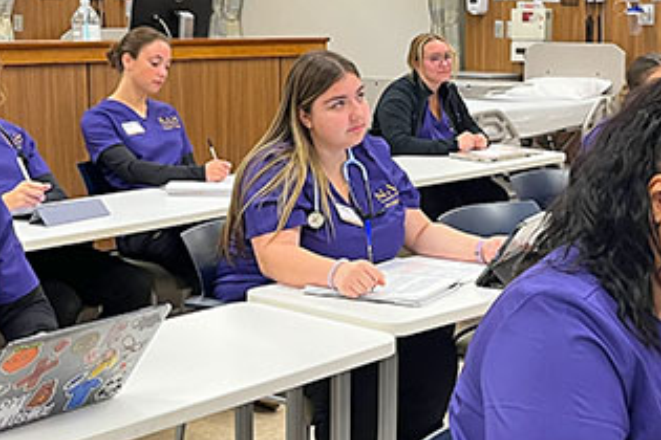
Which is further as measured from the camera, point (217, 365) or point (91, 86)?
point (91, 86)

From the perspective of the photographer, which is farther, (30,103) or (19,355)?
(30,103)

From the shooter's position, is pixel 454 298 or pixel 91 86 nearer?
pixel 454 298

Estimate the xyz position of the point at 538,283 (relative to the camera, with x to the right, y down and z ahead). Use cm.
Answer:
(23, 7, 134)

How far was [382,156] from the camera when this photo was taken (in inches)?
129

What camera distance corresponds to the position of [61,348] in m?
1.74

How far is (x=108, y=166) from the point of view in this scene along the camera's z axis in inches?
188

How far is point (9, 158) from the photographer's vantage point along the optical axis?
428 centimetres

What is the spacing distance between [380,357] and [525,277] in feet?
3.27

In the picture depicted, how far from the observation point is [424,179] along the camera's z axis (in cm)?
470

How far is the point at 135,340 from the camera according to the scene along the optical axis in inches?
74.6

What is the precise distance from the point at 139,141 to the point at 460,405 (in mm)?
3631

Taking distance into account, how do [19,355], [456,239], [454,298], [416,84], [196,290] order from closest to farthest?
[19,355], [454,298], [456,239], [196,290], [416,84]

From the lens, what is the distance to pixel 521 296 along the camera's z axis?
1340mm

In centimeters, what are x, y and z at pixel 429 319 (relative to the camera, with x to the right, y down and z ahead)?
(21, 21, 254)

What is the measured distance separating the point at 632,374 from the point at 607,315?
0.08m

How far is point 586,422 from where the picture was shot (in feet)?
4.11

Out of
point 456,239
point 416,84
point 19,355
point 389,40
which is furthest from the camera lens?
point 389,40

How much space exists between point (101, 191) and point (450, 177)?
1.39 metres

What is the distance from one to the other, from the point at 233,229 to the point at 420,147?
260cm

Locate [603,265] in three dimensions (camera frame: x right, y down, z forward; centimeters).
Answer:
(31, 5, 136)

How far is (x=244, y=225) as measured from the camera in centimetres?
292

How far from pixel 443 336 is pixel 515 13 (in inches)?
279
